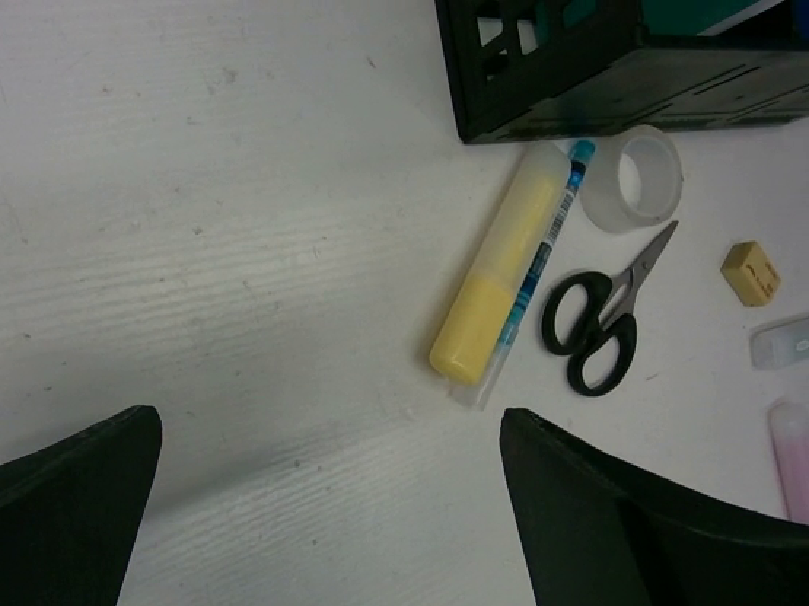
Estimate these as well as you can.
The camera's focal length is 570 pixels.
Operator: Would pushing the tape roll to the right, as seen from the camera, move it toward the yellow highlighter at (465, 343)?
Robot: no
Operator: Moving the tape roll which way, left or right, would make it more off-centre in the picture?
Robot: right
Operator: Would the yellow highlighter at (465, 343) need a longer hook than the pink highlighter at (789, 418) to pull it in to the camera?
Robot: no
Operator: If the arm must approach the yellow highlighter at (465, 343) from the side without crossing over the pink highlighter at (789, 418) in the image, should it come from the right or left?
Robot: left
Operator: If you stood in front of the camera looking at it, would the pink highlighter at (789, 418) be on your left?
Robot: yes
